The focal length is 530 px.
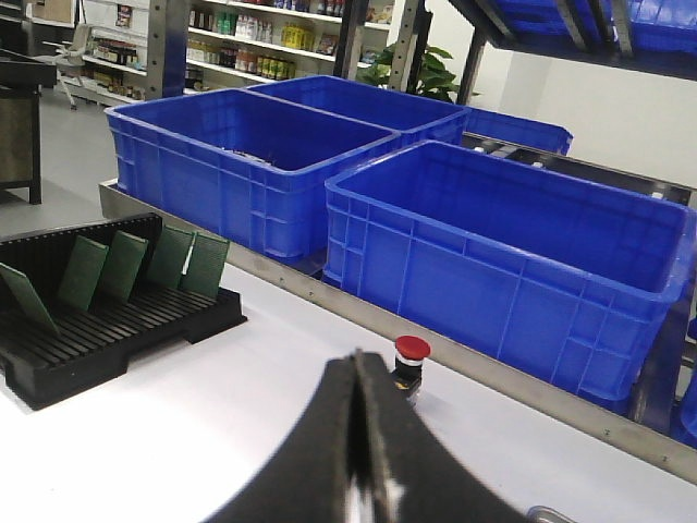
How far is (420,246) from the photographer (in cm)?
65.6

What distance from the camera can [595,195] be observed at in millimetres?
809

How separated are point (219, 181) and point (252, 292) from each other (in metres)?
0.180

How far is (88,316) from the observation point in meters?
0.597

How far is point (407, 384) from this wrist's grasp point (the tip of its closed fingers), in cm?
46.2

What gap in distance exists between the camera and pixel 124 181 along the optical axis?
0.968 metres

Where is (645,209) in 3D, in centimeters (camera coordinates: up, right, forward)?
(5.6, 43.0, 77.7)

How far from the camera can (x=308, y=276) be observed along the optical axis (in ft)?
2.549

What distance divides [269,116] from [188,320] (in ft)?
2.007

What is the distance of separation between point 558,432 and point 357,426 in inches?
22.75

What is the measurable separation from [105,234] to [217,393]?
26.5 centimetres

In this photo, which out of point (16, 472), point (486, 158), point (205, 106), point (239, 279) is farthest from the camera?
point (205, 106)

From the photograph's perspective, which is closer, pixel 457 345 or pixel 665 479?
pixel 665 479

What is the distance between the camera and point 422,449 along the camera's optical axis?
7.7 centimetres

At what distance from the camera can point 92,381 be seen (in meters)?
0.530

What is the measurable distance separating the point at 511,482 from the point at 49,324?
485 millimetres

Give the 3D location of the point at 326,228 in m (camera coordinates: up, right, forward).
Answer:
(0.033, -0.030, 0.846)

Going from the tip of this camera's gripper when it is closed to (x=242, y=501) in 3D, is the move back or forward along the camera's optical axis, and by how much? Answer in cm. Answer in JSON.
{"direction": "back", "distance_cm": 5.0}

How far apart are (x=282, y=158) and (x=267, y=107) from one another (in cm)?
10.8

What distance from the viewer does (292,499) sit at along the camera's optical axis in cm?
6.6

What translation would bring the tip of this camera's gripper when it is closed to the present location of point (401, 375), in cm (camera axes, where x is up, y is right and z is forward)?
(-10.1, 5.6, 44.8)

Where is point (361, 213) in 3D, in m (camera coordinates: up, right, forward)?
(0.046, 0.020, 0.688)

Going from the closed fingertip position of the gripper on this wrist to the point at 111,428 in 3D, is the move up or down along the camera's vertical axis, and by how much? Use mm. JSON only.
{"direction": "down", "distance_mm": 128}

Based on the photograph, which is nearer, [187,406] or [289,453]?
[289,453]

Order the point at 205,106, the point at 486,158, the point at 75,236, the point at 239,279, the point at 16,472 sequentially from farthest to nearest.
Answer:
the point at 205,106 > the point at 486,158 > the point at 239,279 > the point at 75,236 > the point at 16,472

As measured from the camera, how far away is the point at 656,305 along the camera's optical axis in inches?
20.58
